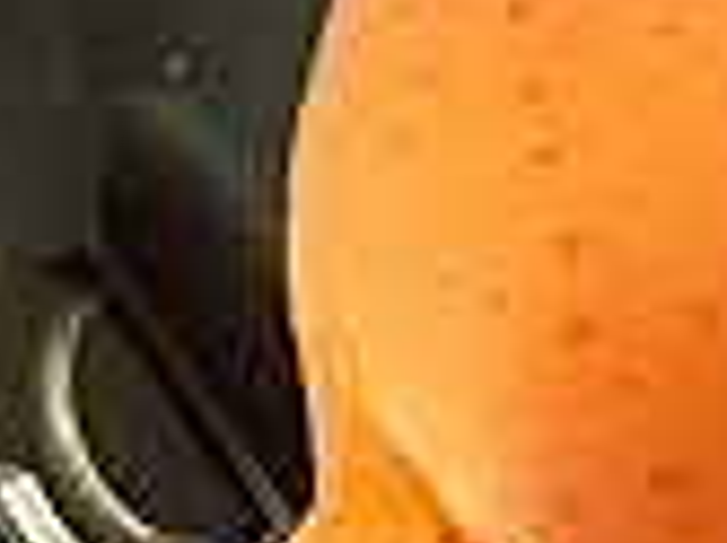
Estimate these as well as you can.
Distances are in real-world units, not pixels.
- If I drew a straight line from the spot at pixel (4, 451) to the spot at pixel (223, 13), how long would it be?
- 16.0 cm
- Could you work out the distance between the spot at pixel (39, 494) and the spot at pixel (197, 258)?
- 9.1 cm
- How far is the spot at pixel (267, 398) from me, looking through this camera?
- 28.1 cm
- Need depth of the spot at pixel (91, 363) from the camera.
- 27.3 cm
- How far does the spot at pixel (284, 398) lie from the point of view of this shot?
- 27.9 cm
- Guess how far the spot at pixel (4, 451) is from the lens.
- 24.8 cm
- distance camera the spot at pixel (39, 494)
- 25.4 cm
